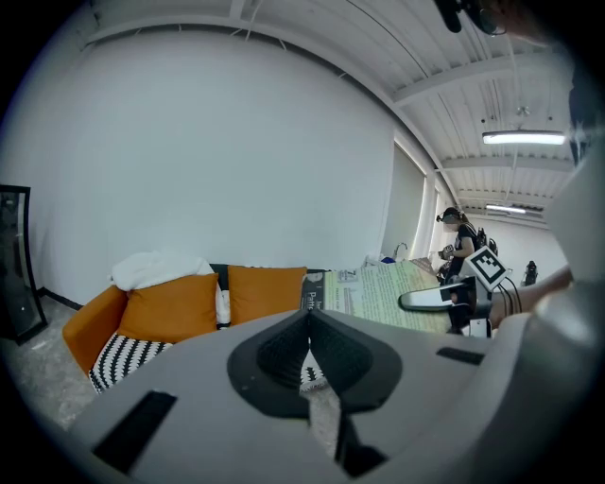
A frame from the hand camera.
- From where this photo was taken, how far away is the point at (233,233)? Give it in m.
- 0.894 meters
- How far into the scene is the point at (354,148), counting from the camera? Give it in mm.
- 1219 millimeters
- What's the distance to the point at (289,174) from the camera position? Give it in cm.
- 99.8 centimeters
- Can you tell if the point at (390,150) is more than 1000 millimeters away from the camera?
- yes
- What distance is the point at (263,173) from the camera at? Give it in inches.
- 36.0 inches
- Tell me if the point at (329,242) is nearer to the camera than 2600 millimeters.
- yes
